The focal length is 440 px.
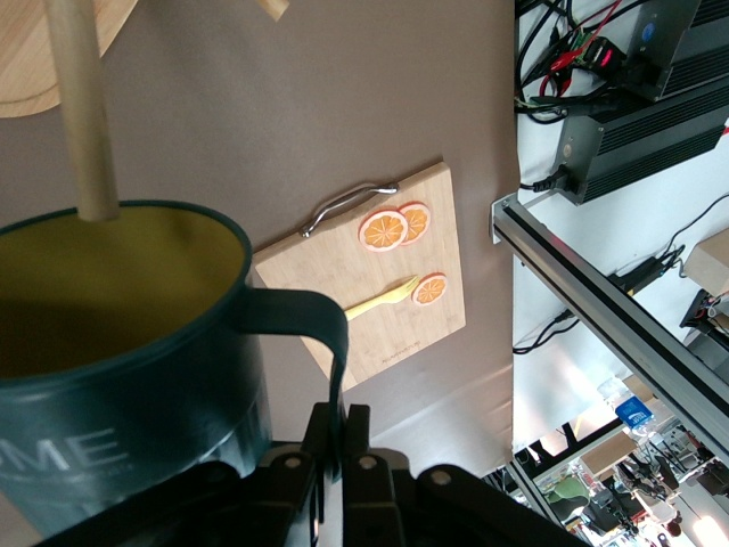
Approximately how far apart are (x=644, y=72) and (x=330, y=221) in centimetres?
39.7

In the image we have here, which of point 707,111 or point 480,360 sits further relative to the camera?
point 480,360

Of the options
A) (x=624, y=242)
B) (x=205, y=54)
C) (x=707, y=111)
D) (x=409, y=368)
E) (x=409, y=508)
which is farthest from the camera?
(x=624, y=242)

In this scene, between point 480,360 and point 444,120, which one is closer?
point 444,120

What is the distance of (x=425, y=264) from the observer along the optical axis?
0.579 m

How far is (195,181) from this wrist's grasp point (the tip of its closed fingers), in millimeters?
303

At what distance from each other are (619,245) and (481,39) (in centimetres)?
58.4

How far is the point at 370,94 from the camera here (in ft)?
1.326

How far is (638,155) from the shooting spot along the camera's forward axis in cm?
56.3

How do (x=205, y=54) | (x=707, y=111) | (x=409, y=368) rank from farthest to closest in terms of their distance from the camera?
(x=409, y=368)
(x=707, y=111)
(x=205, y=54)

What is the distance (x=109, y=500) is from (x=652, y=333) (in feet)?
1.565

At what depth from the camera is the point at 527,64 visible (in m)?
0.466

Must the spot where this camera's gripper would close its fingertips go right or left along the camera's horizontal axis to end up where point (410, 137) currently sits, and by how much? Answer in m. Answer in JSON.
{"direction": "right", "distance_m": 0.054}

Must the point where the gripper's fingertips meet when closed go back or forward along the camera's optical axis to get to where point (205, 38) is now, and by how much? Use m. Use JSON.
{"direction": "forward", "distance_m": 0.155}

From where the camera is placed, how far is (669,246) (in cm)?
93.3

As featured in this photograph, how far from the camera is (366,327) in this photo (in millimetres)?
617

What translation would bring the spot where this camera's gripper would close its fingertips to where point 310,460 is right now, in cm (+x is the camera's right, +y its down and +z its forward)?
(-0.6, -1.2, -4.3)

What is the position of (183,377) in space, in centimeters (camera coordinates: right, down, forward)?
(-4.4, 2.4, 10.6)

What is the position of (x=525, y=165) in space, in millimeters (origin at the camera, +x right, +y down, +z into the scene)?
(204, -146, 569)

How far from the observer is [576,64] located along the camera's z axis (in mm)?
483

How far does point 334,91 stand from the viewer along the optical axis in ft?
1.272

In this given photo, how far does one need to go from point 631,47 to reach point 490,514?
1.918 ft

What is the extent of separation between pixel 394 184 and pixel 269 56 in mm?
186

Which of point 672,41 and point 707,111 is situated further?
point 707,111

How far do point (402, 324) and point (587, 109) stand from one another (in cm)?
35.9

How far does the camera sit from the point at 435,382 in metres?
0.867

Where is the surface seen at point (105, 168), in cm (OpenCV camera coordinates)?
(-6.5, -2.7, 10.8)
